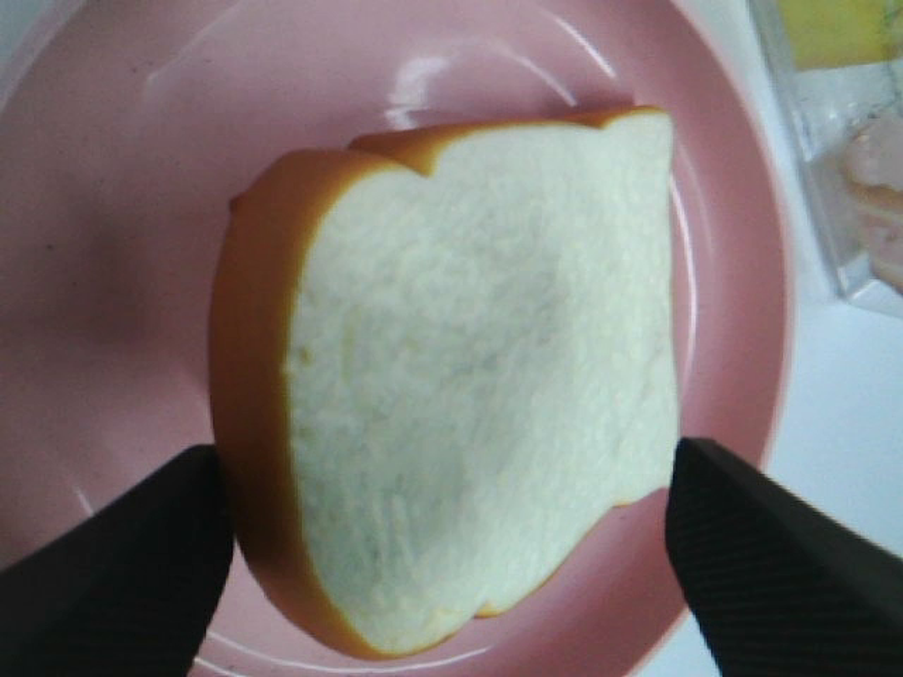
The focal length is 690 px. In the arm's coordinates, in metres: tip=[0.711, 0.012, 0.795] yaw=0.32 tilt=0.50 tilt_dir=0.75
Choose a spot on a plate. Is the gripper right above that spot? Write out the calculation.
Plate: at (151, 109)
Going straight down, the gripper lands at: (444, 487)
Error right in the image: about -0.039 m
Error up in the image: about 0.066 m
Image right, in the arm's axes = (cos(yaw), sin(yaw)) = (cos(0.32), sin(0.32)) = (0.949, 0.315)
Image up, in the arm's axes = (-sin(yaw), cos(yaw)) = (-0.315, 0.949)
Move = error right * image right + error up * image up = -0.039 * (0.949, 0.315) + 0.066 * (-0.315, 0.949) = (-0.058, 0.050) m
Target = tip + move = (0.711, 0.012) + (-0.058, 0.050) = (0.653, 0.062) m
Distance to move = sqrt((-0.058)^2 + 0.050^2) = 0.077 m
Lined up (within 0.02 m)? 0.077 >= 0.02, so no
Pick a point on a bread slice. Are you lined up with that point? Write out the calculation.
Bread slice: at (443, 388)
Going straight down, the gripper lands at: (444, 487)
Error right in the image: about -0.001 m
Error up in the image: about 0.017 m
Image right, in the arm's axes = (cos(yaw), sin(yaw)) = (cos(0.32), sin(0.32)) = (0.949, 0.315)
Image up, in the arm's axes = (-sin(yaw), cos(yaw)) = (-0.315, 0.949)
Move = error right * image right + error up * image up = -0.001 * (0.949, 0.315) + 0.017 * (-0.315, 0.949) = (-0.006, 0.016) m
Target = tip + move = (0.711, 0.012) + (-0.006, 0.016) = (0.705, 0.028) m
Distance to move = sqrt((-0.006)^2 + 0.016^2) = 0.017 m
Lined up (within 0.02 m)? 0.017 < 0.02, so yes
